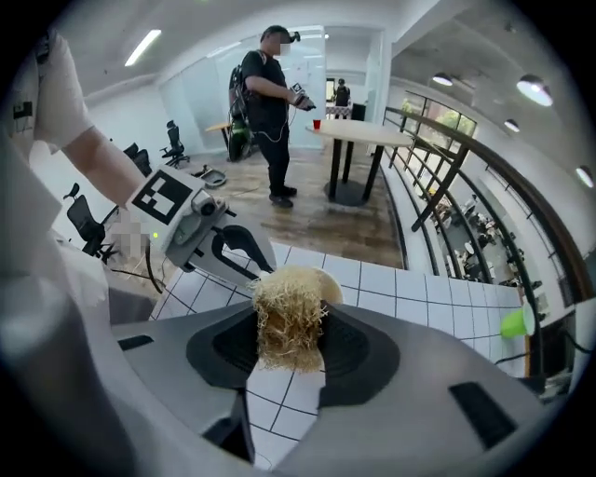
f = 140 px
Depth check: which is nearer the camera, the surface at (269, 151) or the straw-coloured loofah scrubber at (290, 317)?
the straw-coloured loofah scrubber at (290, 317)
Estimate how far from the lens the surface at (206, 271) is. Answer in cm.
Its depth is about 14.6 centimeters.
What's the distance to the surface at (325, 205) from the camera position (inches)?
That's 58.6 inches.
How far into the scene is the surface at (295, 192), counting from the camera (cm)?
About 163.4 centimeters from the camera.
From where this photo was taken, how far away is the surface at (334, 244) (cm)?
117.7 centimeters, roughly.
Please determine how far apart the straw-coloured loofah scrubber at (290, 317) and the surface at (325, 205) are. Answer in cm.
Roughly 149.6 centimeters in a straight line.
